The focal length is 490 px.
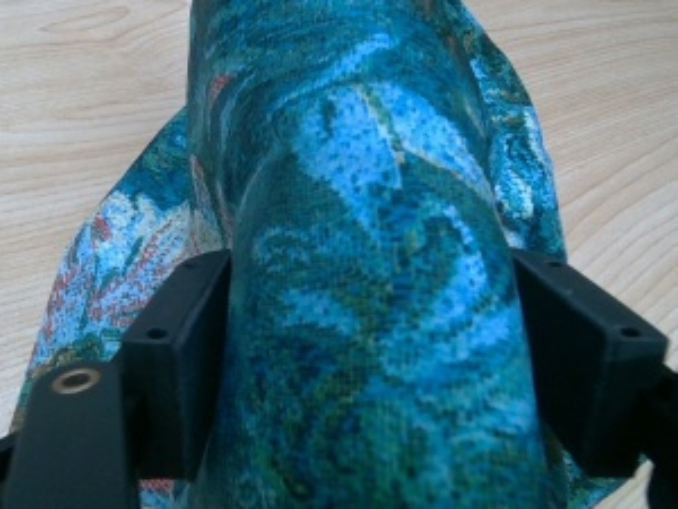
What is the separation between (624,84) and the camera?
254 millimetres

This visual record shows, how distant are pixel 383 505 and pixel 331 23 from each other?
5.8 cm

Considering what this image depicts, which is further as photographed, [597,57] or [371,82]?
[597,57]

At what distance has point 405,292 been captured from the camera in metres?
0.053

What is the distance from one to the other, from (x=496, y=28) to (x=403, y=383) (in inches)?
9.97

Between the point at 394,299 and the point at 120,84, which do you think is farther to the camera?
the point at 120,84

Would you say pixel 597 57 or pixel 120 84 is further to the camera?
pixel 597 57

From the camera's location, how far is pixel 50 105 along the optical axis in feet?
0.572

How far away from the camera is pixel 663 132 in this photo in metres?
0.242

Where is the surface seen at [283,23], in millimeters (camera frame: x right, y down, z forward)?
(-8, -32, 68)

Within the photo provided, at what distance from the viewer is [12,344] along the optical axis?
0.134 m

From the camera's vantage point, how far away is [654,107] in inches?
9.83

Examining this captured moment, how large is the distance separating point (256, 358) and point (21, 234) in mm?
129

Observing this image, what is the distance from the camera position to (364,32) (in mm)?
65

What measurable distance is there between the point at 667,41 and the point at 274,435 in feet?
1.076

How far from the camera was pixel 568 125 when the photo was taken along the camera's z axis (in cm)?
23.0

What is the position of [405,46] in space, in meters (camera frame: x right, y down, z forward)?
(0.009, -0.027, 0.064)

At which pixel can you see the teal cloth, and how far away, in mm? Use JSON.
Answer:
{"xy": [367, 299], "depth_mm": 54}
